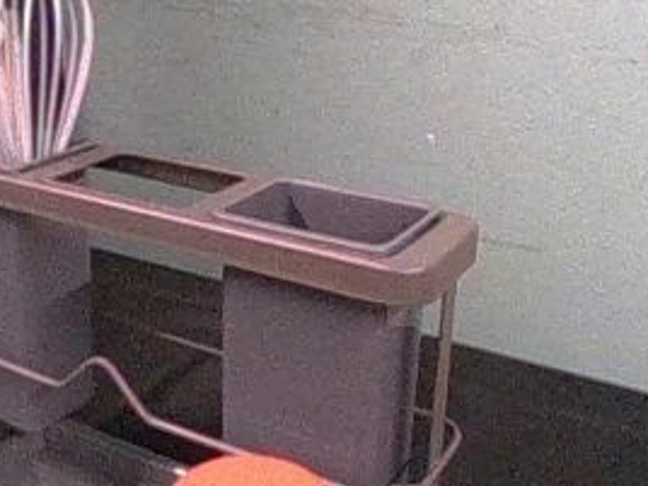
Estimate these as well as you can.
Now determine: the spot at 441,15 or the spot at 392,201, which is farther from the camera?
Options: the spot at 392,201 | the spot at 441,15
the spot at 441,15
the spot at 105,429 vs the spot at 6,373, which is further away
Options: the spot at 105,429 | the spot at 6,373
the spot at 105,429
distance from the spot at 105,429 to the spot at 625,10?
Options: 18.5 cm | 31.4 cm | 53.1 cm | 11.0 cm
53.1 cm
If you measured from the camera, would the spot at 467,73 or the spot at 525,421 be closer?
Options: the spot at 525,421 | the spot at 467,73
the spot at 525,421
